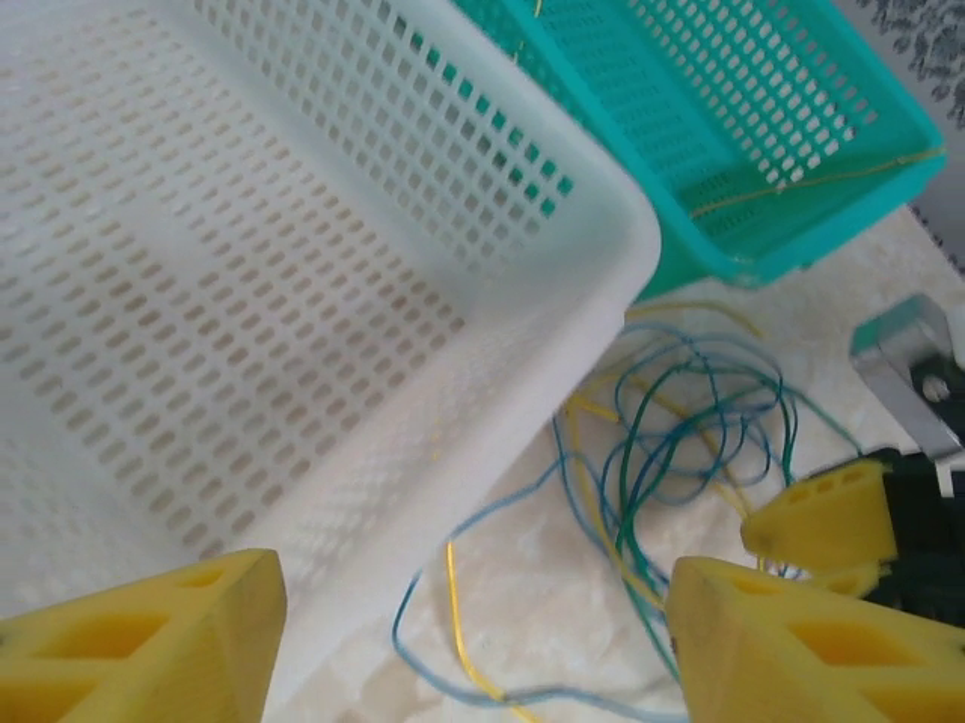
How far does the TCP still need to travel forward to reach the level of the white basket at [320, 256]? 22.7 centimeters
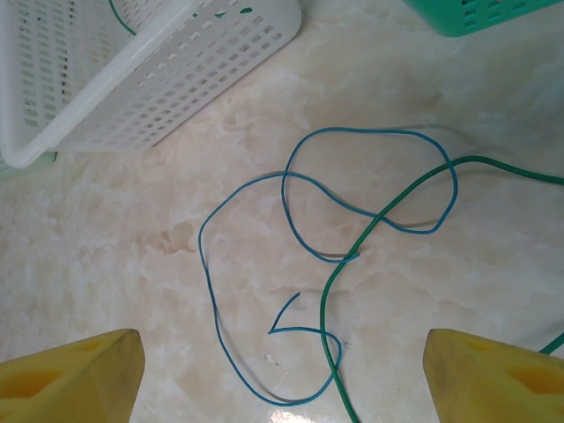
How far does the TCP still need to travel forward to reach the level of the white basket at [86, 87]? 14.8 centimeters
